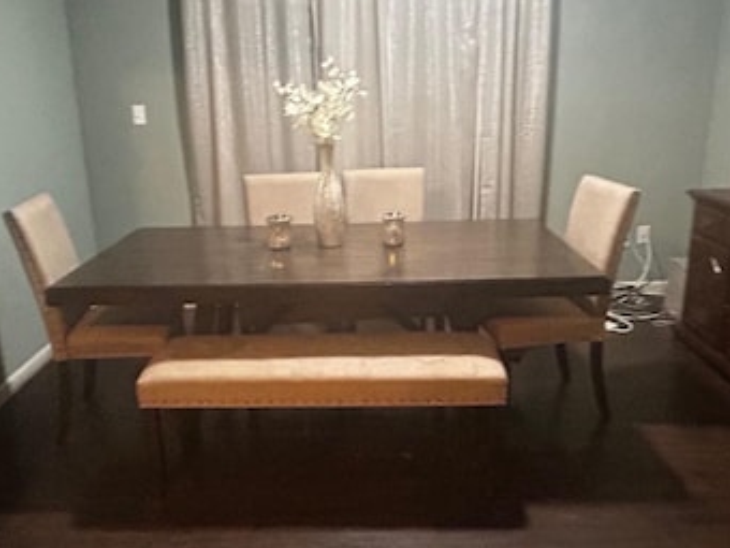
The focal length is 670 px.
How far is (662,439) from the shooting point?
254 centimetres

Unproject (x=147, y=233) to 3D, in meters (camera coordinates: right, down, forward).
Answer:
(-0.97, -0.18, 2.94)

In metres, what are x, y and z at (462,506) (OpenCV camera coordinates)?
(0.32, 0.75, 2.17)

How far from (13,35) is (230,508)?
8.06 feet

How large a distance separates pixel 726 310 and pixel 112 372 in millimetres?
2857

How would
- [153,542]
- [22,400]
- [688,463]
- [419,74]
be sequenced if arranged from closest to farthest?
1. [153,542]
2. [688,463]
3. [22,400]
4. [419,74]

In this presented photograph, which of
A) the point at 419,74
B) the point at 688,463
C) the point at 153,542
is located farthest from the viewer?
the point at 419,74

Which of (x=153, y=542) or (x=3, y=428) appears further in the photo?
(x=3, y=428)

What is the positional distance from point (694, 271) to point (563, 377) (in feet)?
2.81

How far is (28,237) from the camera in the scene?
7.87 feet

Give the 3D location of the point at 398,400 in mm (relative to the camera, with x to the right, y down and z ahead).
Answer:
(104, 401, 2107)

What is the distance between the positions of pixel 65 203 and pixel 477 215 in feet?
7.62

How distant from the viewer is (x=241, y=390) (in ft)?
6.90

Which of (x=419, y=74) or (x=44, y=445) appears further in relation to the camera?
(x=419, y=74)

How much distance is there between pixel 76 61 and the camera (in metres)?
3.77

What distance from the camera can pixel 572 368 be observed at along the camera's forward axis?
319cm

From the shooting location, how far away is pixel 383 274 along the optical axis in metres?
2.19

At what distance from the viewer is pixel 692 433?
2.57m

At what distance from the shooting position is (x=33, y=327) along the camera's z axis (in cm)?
328

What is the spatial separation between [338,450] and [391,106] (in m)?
2.05

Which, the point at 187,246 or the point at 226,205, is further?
the point at 226,205

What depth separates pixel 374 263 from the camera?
2.32 metres

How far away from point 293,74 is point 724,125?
242 cm
